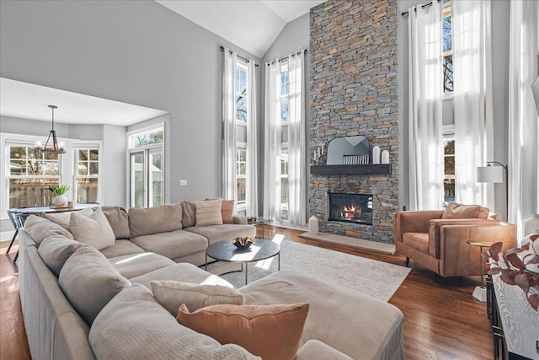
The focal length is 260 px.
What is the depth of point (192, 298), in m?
1.019
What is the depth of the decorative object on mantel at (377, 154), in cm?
465.2
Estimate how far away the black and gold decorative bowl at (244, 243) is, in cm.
285.9
